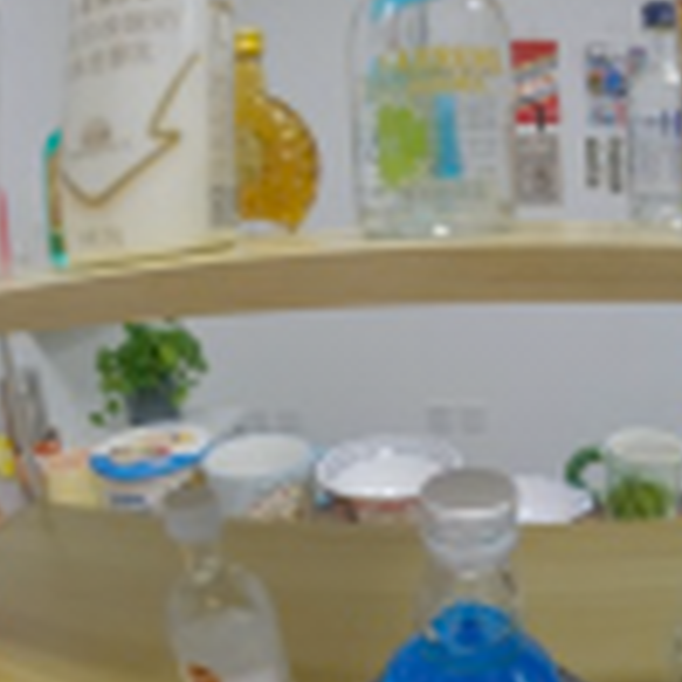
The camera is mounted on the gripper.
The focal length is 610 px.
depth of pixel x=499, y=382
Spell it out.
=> one hundred ninety-nine centimetres
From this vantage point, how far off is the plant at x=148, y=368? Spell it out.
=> one hundred forty-three centimetres
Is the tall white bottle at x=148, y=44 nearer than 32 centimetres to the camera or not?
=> yes
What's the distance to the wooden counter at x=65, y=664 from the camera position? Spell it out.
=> twenty-three centimetres
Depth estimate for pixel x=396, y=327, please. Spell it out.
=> two hundred three centimetres
